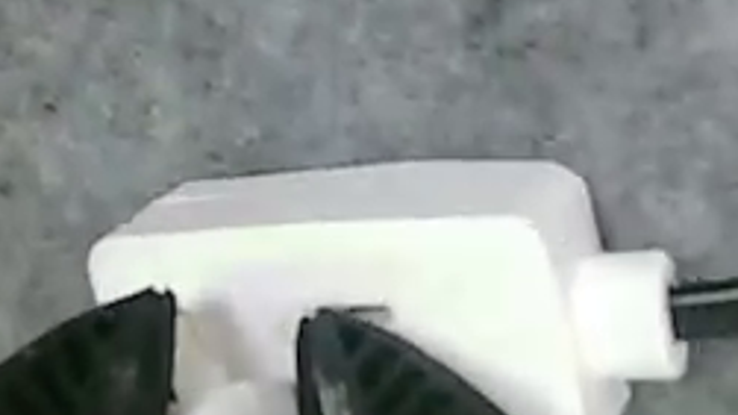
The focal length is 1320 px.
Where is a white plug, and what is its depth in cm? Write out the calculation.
Pixel: (471, 257)
Endpoints: (117, 231), (676, 342)
Size in the image = √((676 − 117)² + (342 − 231)²) = 570 px
Physical size ≈ 5.4 cm
Distance = focal length × physical size / size in the image = 1320 × 5.4 / 570 = 12.5 cm
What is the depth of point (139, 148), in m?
0.15
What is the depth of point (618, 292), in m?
0.12
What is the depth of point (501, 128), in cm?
13.3
